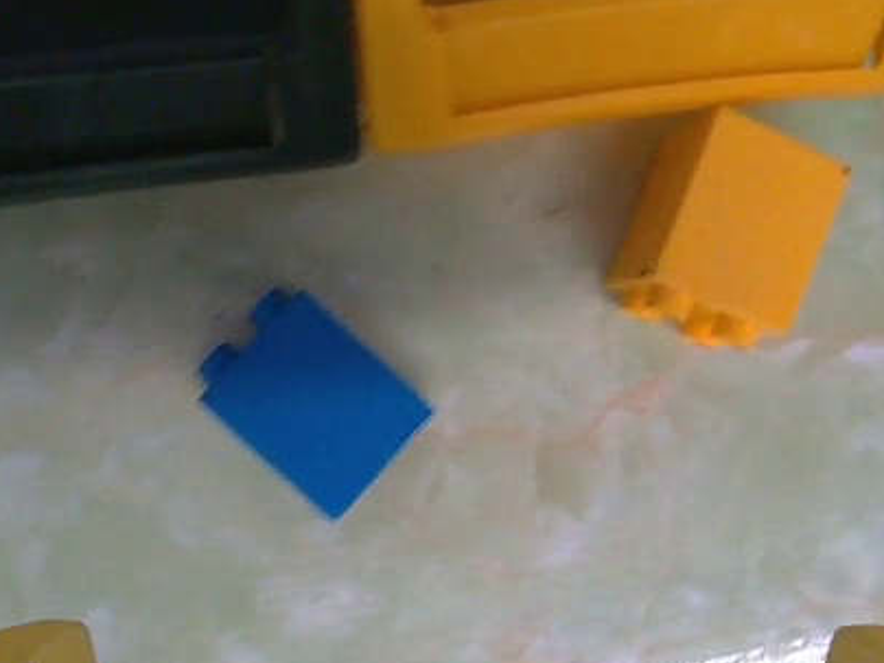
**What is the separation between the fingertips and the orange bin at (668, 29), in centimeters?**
11.8 cm

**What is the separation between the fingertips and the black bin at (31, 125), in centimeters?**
11.3 cm

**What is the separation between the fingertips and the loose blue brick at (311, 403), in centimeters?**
9.0 cm

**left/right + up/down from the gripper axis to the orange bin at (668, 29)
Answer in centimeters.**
3.8 cm right; 4.6 cm up

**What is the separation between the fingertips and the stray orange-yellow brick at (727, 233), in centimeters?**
11.0 cm

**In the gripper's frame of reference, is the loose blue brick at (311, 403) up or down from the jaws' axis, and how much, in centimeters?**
2.5 cm down

